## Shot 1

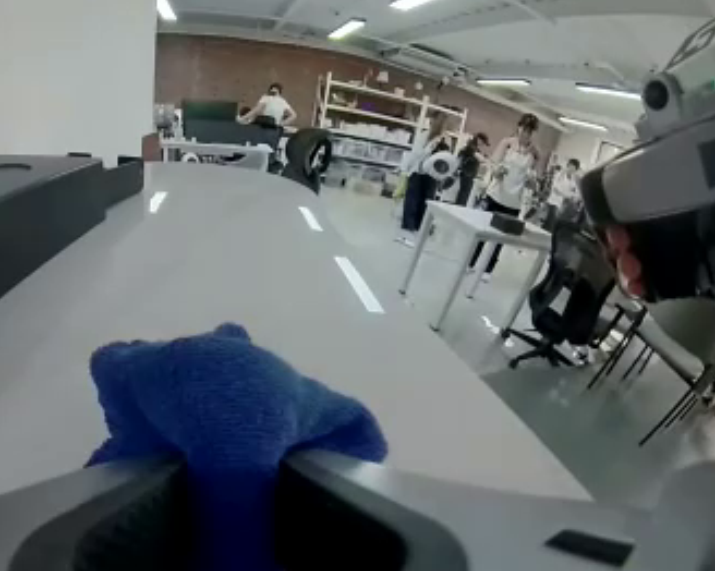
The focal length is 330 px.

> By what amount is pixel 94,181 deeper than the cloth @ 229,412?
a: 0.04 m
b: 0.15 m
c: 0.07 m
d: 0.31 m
b
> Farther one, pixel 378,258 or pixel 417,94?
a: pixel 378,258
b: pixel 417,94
b
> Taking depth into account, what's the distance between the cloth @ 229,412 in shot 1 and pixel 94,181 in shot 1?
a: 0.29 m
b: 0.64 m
a
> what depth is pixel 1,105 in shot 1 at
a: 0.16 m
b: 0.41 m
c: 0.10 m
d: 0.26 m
d
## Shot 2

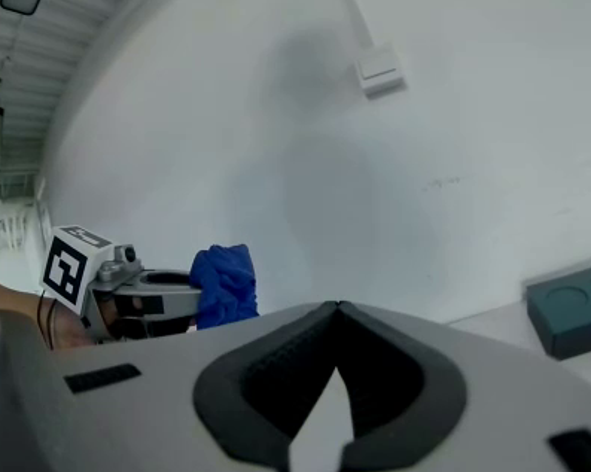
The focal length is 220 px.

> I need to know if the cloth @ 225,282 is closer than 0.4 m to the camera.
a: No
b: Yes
b
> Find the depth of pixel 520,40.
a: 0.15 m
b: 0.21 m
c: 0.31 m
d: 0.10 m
b
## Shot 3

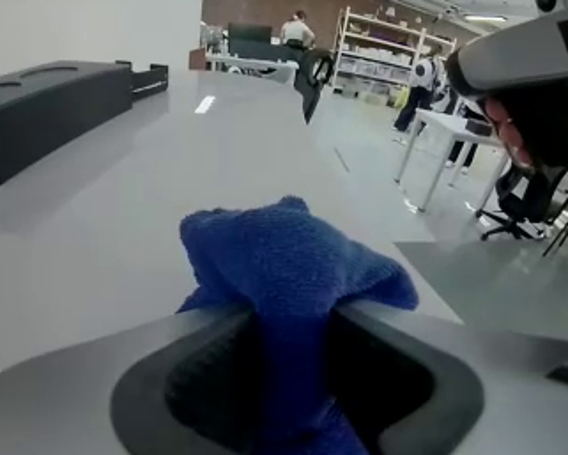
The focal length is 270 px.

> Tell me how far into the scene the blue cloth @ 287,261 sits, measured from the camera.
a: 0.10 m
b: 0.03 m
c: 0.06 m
a
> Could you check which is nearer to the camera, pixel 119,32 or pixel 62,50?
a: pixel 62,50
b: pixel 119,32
a
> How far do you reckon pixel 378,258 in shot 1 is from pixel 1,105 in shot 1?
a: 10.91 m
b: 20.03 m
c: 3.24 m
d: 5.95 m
c
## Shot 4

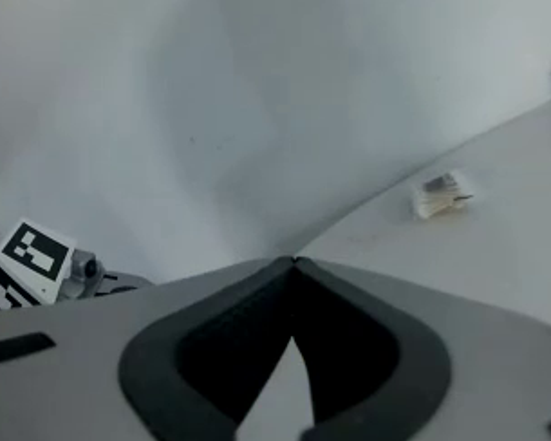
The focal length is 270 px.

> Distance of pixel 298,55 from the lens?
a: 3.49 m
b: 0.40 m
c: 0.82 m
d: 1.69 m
b
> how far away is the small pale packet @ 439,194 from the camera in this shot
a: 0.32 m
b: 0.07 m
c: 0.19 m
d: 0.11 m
a
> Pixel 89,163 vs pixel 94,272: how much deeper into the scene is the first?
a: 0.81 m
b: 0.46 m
b
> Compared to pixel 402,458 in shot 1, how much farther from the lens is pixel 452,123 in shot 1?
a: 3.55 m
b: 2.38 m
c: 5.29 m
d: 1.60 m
c
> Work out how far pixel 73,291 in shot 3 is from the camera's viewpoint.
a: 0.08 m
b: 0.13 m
b
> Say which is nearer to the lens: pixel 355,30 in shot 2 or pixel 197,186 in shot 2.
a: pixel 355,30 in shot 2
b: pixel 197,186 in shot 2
a
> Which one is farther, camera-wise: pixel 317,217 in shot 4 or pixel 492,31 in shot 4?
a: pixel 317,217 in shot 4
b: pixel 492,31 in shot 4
a
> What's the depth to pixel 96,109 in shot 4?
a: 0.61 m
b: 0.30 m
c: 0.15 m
a
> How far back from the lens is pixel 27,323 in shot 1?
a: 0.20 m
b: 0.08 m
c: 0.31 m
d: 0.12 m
d
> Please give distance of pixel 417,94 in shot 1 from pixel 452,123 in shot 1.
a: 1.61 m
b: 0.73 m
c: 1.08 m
b
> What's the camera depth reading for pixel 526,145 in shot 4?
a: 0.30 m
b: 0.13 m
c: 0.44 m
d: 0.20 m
a
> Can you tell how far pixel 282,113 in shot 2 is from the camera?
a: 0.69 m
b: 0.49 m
b
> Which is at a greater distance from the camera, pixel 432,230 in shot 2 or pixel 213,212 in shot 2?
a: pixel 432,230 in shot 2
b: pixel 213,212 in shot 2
b
